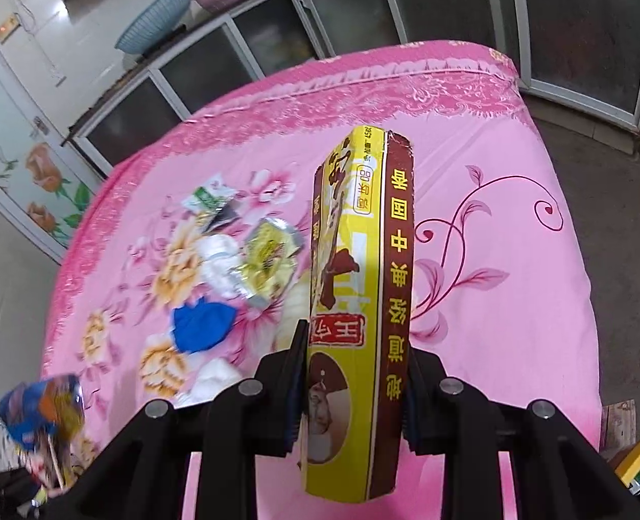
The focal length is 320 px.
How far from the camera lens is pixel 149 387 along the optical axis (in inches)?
11.30

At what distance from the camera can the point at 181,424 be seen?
2.74 inches

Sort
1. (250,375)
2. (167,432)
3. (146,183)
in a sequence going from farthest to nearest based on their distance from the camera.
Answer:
1. (146,183)
2. (250,375)
3. (167,432)

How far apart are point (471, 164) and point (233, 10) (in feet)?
5.341

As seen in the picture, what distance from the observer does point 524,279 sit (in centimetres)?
20.4

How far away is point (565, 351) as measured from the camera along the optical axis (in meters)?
0.167

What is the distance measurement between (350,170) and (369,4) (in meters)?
1.526

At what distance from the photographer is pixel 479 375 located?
184 mm

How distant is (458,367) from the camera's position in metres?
0.193

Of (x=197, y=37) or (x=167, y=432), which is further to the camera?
(x=197, y=37)

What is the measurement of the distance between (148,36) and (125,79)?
272mm

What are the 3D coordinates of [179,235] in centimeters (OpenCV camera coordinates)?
(-20.0, -3.3, 41.3)

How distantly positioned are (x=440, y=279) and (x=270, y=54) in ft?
5.836

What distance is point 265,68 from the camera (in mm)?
1531

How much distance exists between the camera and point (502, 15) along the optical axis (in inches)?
27.22

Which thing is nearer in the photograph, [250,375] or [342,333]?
[342,333]

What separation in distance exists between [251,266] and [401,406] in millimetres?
226

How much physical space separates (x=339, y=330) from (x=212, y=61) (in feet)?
5.607

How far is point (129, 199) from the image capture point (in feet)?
1.831

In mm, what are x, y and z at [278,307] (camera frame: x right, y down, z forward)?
(-39, 43, 285)

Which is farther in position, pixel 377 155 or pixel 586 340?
pixel 586 340

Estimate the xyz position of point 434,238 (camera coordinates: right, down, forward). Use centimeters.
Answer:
(9.7, -1.8, 25.3)

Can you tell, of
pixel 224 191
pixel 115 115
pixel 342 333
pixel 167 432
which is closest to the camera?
pixel 167 432
